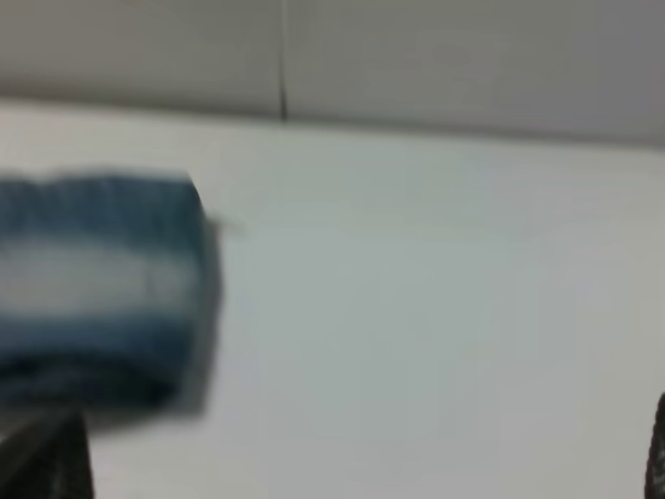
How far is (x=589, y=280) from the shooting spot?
55.6 cm

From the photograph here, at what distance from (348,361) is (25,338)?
199mm

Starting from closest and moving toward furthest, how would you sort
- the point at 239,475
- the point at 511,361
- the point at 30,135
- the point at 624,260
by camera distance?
1. the point at 239,475
2. the point at 511,361
3. the point at 624,260
4. the point at 30,135

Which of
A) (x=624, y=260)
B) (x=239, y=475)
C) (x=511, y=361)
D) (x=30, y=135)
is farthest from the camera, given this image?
(x=30, y=135)

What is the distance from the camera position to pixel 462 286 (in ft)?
1.79

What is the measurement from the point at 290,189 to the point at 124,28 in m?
0.23

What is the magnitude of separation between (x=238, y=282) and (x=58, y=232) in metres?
0.13

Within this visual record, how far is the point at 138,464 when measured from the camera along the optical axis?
425mm

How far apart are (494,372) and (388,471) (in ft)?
0.35

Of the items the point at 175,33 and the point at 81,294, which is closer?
the point at 81,294

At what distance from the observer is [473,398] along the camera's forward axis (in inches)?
18.53

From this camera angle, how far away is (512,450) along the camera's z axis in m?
0.44

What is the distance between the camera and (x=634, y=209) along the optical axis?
0.62 meters

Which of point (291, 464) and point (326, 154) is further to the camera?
point (326, 154)

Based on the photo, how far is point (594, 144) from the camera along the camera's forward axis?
2.317 ft

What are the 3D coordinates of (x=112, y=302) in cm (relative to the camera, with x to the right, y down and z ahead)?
(-13.8, 3.4, 46.8)

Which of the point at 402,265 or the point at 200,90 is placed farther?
the point at 200,90

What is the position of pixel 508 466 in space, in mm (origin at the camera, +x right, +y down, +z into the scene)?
(105, 129, 435)

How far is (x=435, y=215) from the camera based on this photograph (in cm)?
60.4

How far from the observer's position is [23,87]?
0.75m

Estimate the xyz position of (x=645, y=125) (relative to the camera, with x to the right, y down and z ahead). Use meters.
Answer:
(0.300, -0.119, 0.709)

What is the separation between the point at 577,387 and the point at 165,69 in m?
0.48

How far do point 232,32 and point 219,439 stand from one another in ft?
1.31
